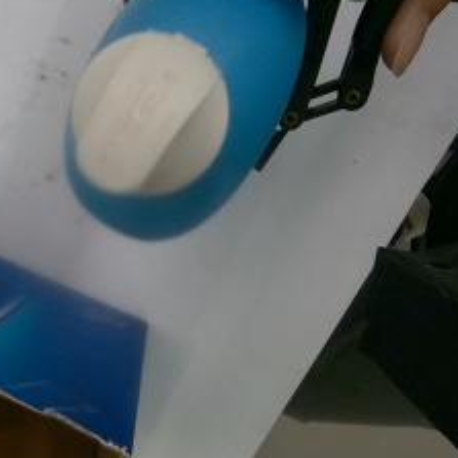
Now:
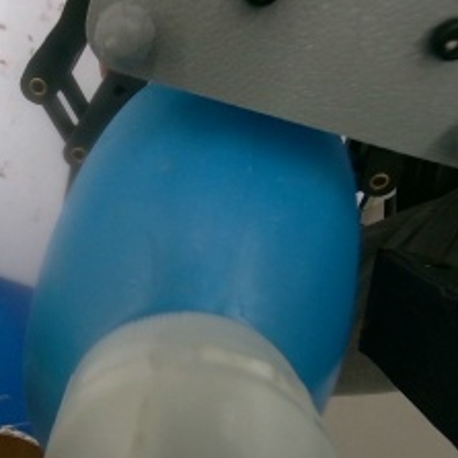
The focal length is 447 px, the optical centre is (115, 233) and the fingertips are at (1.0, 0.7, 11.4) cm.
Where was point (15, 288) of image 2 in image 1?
[54, 288]
